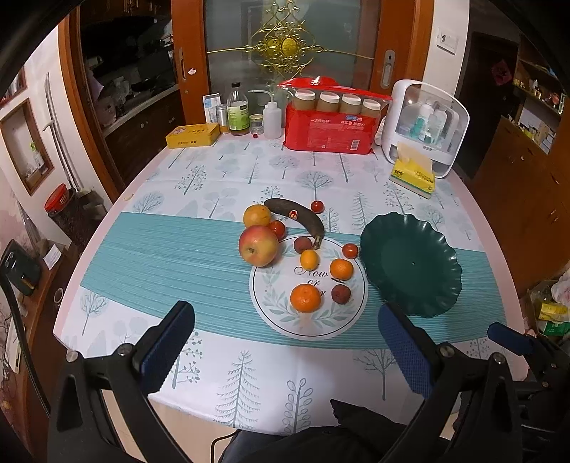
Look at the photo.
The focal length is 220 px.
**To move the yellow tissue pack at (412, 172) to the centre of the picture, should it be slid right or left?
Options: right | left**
left

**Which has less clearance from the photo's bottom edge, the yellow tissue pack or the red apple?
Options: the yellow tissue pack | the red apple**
the red apple

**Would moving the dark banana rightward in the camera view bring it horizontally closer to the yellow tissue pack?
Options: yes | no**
yes

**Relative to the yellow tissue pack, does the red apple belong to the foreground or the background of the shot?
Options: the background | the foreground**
the foreground

